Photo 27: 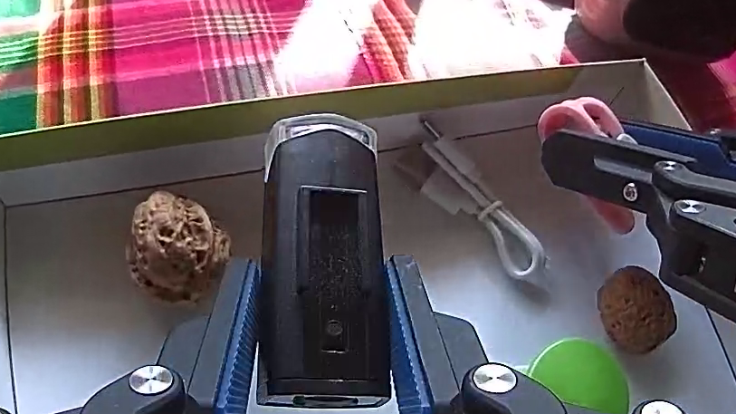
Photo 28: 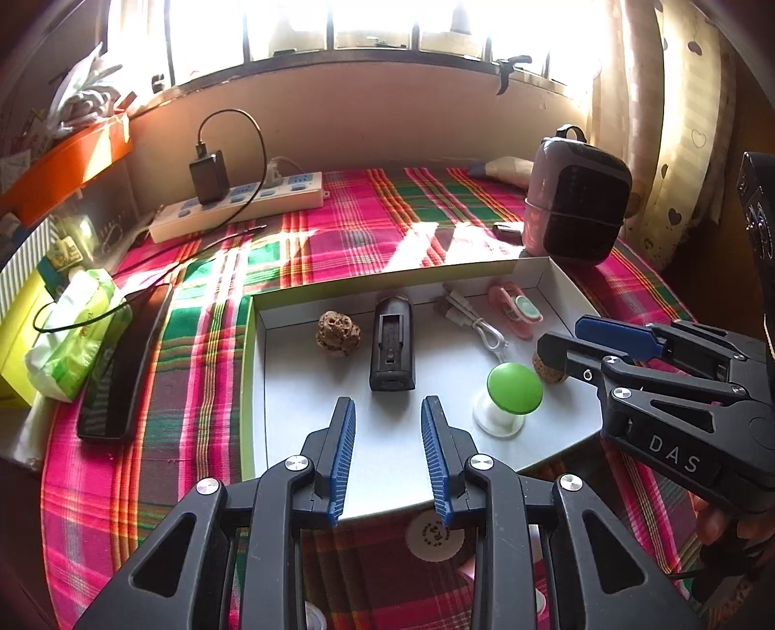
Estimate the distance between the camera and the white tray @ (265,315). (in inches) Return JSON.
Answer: {"estimate_in": 7.9}
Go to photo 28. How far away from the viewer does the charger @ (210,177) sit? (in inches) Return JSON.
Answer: {"estimate_in": 11.7}
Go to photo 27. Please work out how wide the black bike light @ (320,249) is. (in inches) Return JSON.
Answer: {"estimate_in": 1.0}
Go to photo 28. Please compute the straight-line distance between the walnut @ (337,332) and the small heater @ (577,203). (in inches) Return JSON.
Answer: {"estimate_in": 9.6}
